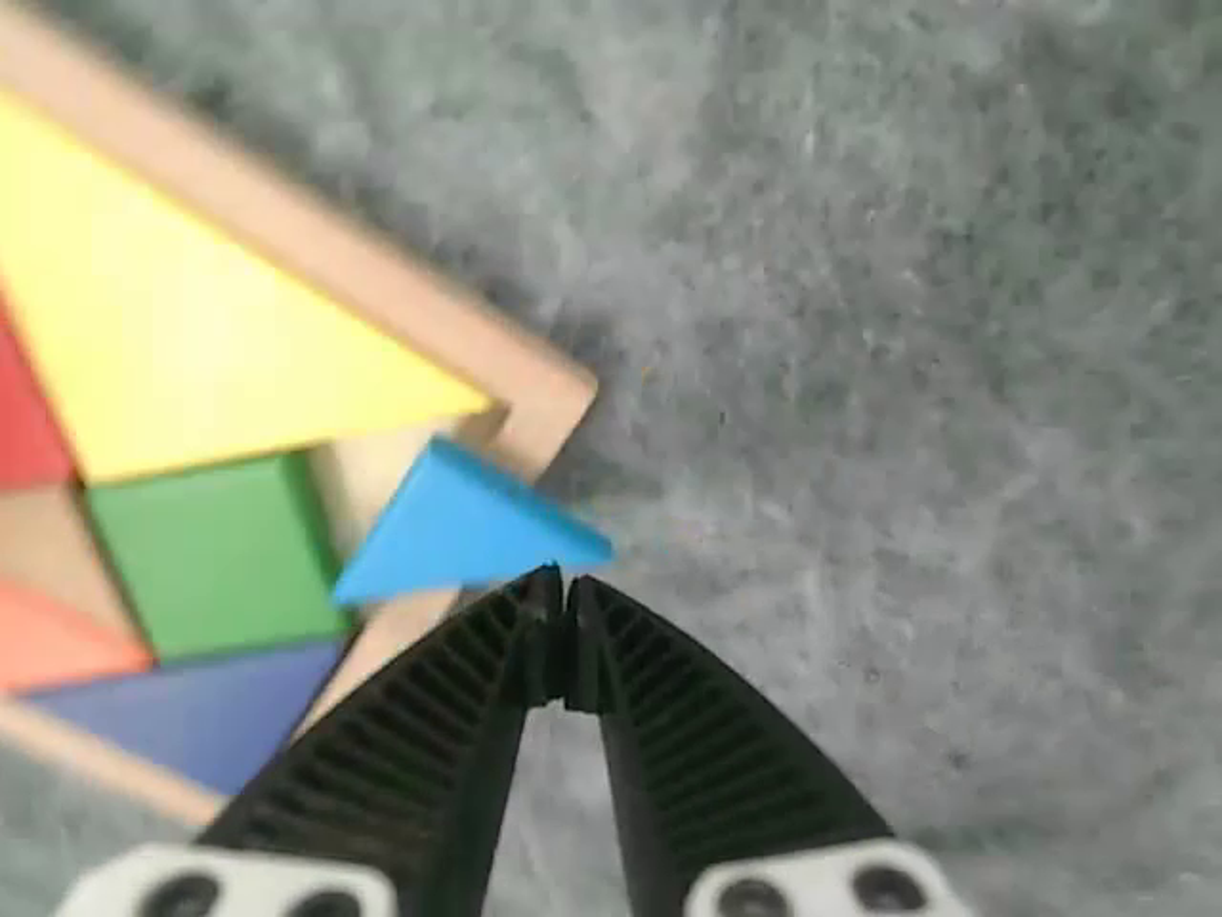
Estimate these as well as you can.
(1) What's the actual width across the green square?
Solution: 1.5 inches
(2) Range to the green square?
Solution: 5.9 inches
